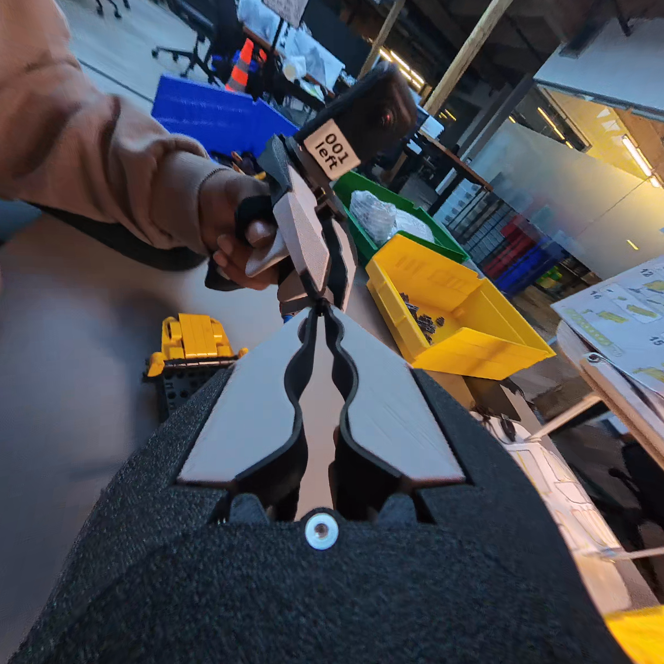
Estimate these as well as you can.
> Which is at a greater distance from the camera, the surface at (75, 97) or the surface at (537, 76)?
surface at (537, 76)
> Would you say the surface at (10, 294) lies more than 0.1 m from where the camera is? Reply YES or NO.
YES
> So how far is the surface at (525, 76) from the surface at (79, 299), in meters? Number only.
7.372
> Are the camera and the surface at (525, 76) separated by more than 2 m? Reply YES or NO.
YES
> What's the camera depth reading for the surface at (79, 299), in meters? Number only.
0.237
